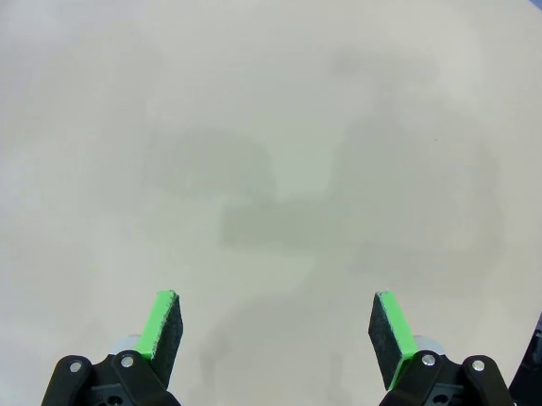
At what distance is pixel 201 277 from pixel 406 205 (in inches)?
6.26

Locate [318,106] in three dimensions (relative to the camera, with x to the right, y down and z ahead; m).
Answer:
(0.033, -0.069, 0.235)

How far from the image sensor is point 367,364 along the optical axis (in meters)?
0.247

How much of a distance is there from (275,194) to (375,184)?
0.073 meters

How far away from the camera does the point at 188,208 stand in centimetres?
23.1

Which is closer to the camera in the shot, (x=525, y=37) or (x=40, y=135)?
(x=40, y=135)

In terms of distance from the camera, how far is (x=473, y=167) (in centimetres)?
24.6

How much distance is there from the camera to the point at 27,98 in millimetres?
219

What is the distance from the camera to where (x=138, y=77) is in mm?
225

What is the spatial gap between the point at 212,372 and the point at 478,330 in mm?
233

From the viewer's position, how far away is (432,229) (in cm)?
24.6

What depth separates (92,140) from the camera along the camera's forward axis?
224 millimetres

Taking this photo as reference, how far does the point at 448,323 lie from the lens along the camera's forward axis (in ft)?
0.825

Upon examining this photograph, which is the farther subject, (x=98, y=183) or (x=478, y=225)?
(x=478, y=225)

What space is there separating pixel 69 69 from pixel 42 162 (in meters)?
0.075

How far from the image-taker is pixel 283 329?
0.789ft

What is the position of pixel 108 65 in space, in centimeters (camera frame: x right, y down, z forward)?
(-12.2, -10.3, 22.3)

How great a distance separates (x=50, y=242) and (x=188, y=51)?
6.97 inches

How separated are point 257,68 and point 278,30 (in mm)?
34

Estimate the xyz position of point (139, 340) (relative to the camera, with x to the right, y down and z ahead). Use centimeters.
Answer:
(-4.3, 4.4, 9.9)

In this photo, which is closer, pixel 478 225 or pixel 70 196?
pixel 70 196
